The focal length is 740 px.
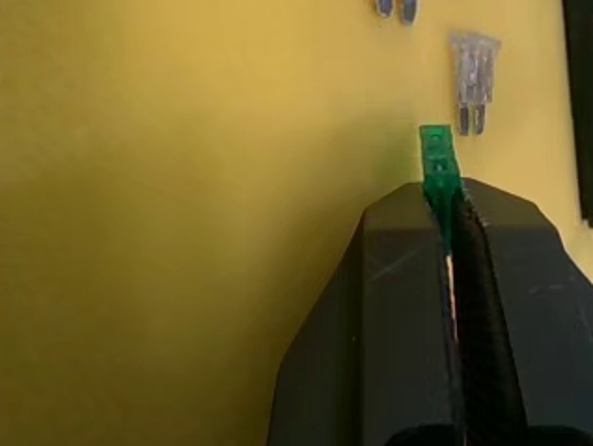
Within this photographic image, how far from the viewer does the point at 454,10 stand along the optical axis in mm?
136

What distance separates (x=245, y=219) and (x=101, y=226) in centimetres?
1.9

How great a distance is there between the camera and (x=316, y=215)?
0.094m

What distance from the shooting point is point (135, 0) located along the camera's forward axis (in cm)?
6.9

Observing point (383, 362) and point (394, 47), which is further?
point (394, 47)

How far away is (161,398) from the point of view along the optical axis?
0.241 feet

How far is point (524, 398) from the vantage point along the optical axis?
0.061 meters

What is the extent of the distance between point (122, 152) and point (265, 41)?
0.082 feet

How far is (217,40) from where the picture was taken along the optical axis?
0.078 m

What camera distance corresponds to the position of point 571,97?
226 mm

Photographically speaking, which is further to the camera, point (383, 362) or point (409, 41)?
point (409, 41)

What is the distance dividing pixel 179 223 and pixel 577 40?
0.183 metres

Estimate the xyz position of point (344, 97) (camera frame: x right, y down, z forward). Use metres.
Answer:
(0.007, -0.017, 0.101)

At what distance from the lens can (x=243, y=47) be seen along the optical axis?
82 mm

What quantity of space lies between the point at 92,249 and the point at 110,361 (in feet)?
0.034

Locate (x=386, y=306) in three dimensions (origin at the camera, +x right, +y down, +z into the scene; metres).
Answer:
(0.009, 0.008, 0.071)

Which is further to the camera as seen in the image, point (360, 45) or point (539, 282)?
point (360, 45)

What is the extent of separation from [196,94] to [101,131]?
13 mm

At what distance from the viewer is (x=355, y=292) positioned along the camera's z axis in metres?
0.076

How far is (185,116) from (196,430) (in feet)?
0.103

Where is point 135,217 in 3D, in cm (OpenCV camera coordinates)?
(-1.5, -0.1, 7.0)
